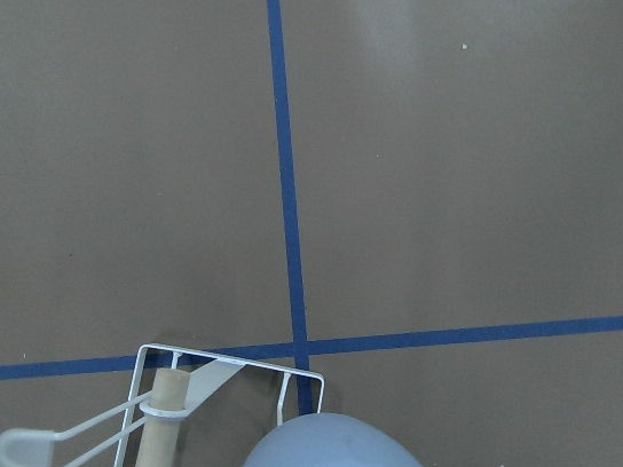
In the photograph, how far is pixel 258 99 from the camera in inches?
15.14

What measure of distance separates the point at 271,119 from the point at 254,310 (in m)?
0.137

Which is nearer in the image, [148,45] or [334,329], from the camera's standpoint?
[334,329]

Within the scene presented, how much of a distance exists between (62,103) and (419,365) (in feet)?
1.042

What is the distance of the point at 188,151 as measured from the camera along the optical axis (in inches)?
15.04

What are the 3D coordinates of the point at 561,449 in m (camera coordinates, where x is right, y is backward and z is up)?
(0.166, -0.352, -0.143)

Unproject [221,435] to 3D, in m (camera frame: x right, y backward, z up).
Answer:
(-0.061, -0.359, -0.138)

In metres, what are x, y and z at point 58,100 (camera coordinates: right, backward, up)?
(-0.186, -0.389, 0.098)

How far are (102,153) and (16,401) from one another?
185mm

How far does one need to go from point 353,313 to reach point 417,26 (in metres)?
0.210

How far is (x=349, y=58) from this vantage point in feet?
1.265

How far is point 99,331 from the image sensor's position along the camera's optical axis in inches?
14.58

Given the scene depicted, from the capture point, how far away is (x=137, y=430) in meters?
0.360

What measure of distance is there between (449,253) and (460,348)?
2.56 inches

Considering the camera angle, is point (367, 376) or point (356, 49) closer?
point (367, 376)

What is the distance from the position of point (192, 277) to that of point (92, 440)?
13.2 centimetres

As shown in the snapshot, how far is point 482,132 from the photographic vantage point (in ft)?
1.235

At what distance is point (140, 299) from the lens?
1.219 ft

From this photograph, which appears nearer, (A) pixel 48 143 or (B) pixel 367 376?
(B) pixel 367 376

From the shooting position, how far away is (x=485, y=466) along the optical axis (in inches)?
13.88

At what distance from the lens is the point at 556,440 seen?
0.353 metres
